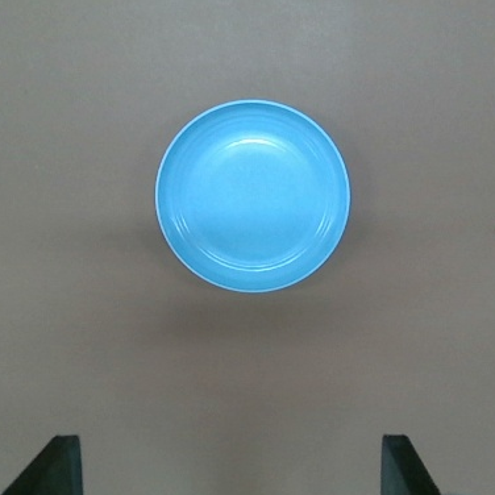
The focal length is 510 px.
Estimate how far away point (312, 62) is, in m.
0.51
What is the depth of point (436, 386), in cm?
60.6
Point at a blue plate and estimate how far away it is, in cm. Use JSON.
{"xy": [253, 181], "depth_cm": 53.4}
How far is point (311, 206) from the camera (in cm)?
54.1
